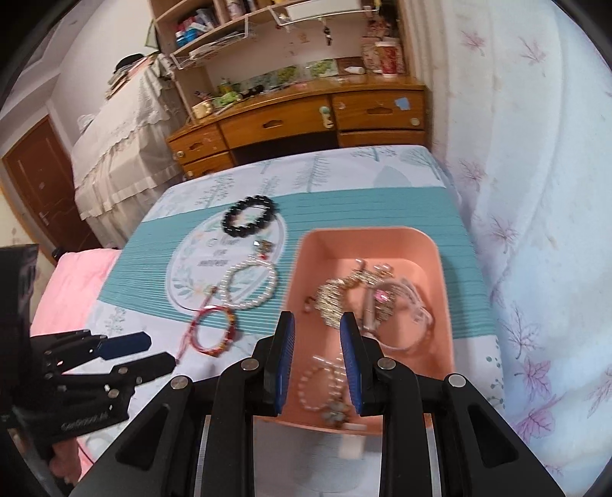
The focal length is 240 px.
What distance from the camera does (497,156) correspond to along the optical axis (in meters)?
0.293

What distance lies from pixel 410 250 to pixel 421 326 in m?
0.080

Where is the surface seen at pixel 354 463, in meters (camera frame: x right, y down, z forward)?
(0.030, 0.157, 0.133)

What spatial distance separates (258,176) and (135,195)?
1.244 meters

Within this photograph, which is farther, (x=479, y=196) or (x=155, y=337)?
(x=479, y=196)

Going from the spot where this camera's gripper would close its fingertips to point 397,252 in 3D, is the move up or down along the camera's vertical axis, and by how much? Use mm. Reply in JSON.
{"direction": "up", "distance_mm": 48}

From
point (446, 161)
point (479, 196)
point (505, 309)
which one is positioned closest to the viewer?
point (505, 309)

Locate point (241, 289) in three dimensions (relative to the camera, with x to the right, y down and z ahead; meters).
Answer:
(-0.089, 0.032, 0.268)

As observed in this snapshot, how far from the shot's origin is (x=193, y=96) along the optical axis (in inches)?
38.34

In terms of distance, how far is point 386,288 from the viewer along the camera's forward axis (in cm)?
20.8

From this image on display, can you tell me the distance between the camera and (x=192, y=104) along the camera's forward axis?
0.990m

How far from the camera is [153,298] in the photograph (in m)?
0.297

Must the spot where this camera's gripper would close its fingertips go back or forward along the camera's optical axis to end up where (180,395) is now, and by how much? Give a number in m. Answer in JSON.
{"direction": "back", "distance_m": 0.072}

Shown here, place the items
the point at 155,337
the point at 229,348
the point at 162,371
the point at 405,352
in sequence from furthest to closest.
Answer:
the point at 155,337
the point at 229,348
the point at 405,352
the point at 162,371

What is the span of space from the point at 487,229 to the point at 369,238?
36.0 cm

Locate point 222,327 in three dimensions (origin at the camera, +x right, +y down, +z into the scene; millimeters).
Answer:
(-104, 72, 240)

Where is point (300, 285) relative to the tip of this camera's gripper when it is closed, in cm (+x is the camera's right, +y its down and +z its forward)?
(-1.5, -1.7, 8.7)

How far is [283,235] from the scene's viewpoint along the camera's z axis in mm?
312

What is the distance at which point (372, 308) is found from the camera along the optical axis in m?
0.198

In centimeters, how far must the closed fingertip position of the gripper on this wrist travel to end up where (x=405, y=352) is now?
10.0

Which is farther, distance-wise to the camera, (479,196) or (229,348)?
(479,196)

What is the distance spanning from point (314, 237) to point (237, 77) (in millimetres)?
1476

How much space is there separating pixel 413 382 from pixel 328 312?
0.142 metres

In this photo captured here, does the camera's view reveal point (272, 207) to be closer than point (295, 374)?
No

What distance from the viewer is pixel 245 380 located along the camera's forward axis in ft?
0.224

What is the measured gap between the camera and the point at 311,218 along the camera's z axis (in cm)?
32.2

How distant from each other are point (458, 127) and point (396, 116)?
0.350 metres
